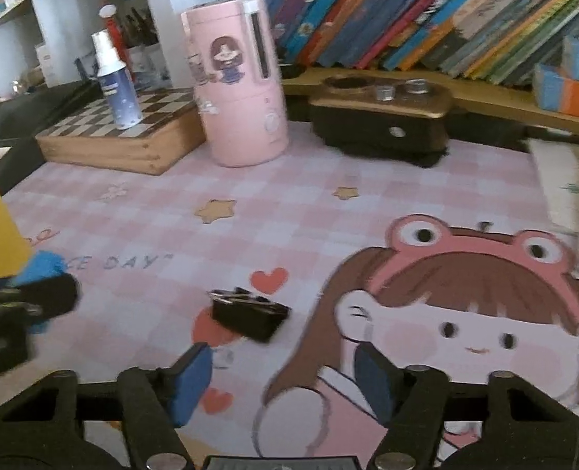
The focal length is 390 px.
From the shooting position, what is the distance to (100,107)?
52.1cm

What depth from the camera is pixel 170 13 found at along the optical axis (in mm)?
433

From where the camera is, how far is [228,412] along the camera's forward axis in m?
0.186

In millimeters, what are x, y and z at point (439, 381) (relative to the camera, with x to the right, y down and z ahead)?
(36, 34, 83)

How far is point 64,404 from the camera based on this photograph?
6.7 centimetres

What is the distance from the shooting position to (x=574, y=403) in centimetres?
15.2

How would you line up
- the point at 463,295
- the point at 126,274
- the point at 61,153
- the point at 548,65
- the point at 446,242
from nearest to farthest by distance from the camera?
the point at 463,295, the point at 446,242, the point at 126,274, the point at 548,65, the point at 61,153

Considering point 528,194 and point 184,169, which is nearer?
point 528,194

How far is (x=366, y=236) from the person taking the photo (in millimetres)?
278

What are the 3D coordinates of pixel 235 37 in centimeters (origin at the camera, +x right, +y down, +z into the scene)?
(-4.6, -17.1, 30.4)

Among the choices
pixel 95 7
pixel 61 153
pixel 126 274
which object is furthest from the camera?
pixel 95 7

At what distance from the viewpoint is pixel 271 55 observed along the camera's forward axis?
1.088 ft

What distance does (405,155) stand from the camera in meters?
0.347

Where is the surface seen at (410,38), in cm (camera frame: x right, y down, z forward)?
(14.7, -24.0, 41.5)

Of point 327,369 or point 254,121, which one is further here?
point 254,121

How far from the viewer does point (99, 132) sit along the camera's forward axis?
1.387 ft

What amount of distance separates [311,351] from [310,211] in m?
0.131

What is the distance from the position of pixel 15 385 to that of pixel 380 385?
0.822 feet

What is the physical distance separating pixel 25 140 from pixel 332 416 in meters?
0.608

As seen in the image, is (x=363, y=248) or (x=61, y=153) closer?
(x=363, y=248)

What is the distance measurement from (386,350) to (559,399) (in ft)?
0.344

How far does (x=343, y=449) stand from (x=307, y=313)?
89 millimetres

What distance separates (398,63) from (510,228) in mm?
278
